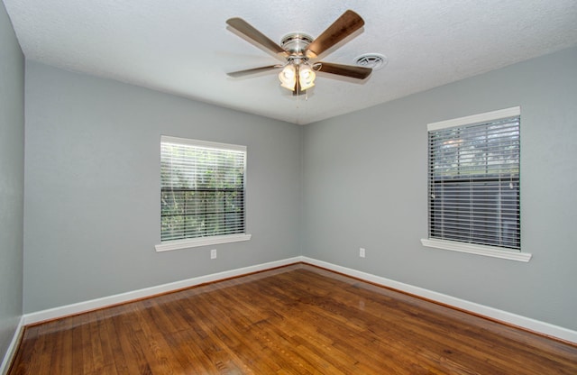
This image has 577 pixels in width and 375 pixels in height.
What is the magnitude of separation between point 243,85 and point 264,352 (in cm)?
272

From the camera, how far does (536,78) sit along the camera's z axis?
2.52 m

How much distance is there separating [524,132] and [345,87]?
71.6 inches

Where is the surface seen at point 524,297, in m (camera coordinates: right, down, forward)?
(2.23, 1.05, 2.55)

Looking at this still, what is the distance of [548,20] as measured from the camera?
1.96 m

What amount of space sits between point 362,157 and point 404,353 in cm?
256

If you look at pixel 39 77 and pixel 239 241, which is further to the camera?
pixel 239 241

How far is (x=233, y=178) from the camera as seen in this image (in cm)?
414

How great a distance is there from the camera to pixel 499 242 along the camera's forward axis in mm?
2750

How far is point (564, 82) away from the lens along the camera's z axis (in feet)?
7.79

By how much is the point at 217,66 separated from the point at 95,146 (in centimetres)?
163

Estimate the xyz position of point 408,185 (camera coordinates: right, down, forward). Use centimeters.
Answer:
(154, -3, 344)

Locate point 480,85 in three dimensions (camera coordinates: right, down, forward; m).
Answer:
(2.03, -1.09, 2.85)

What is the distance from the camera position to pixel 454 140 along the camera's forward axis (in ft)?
10.1

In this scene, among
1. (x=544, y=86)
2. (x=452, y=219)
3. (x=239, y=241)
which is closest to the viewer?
(x=544, y=86)

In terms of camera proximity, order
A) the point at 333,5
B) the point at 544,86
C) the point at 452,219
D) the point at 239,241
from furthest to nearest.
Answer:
the point at 239,241 → the point at 452,219 → the point at 544,86 → the point at 333,5

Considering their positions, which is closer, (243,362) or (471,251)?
(243,362)

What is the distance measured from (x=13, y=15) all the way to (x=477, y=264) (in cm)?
455

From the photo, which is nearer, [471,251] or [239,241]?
[471,251]

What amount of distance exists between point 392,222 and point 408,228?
0.23 metres

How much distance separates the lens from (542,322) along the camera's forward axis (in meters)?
2.44

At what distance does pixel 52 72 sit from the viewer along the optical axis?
2.71 m

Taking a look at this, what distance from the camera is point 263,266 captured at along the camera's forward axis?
4.39 m
